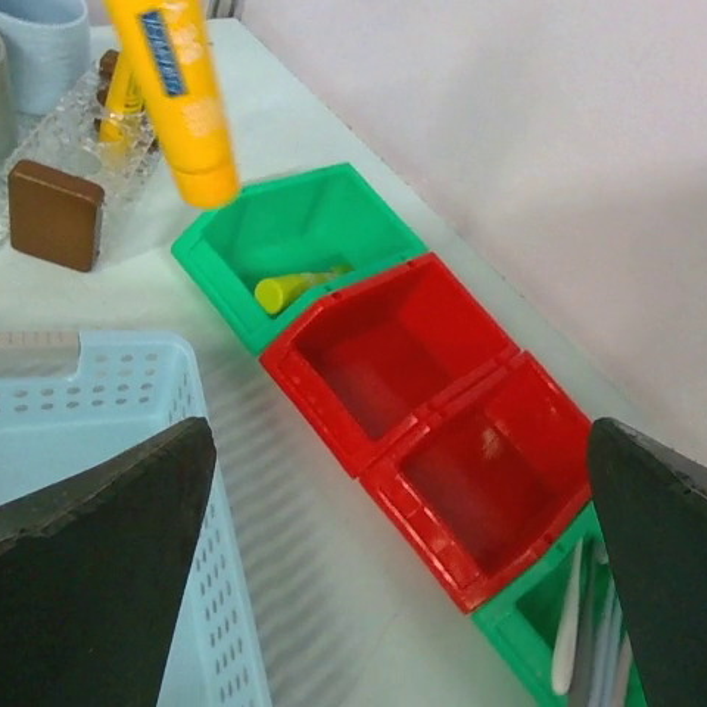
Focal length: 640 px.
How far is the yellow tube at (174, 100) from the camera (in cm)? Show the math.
Physical size ≈ 2.9 cm
Endpoints: (147, 108), (218, 88)
Size in the image = sqrt((218 - 147)^2 + (108 - 88)^2) = 74 px
Distance from the camera = focal length * physical size / size in the image = 640 * 2.9 / 74 = 25.1 cm
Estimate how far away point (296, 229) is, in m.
0.60
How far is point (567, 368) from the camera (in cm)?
69.1
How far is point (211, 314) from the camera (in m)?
0.52
